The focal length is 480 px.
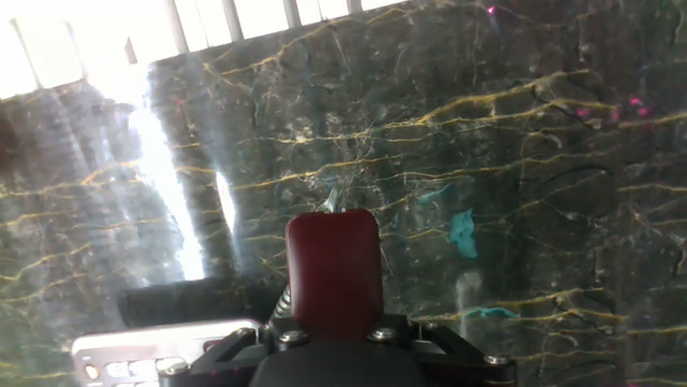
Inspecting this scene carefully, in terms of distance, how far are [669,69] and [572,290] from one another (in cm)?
14.9

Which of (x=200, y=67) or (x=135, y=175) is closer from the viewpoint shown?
(x=200, y=67)

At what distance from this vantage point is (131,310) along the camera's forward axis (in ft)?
1.302

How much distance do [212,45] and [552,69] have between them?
21.1 centimetres

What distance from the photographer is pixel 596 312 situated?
33.1 cm

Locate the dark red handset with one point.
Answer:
[333,268]

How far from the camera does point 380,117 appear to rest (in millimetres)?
311

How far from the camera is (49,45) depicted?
1.098ft

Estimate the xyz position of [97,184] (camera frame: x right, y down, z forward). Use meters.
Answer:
(-0.186, -0.003, 0.364)

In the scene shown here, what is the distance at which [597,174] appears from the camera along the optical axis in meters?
0.300

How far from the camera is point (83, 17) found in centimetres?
32.4

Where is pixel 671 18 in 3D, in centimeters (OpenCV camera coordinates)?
(17.7, -9.3, 26.5)

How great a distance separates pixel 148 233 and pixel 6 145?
12.5cm

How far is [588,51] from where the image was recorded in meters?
0.278

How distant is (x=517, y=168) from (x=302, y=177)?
142 millimetres

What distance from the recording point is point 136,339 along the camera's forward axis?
13.95 inches

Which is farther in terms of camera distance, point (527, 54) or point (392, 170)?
point (392, 170)

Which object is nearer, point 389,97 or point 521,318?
point 389,97
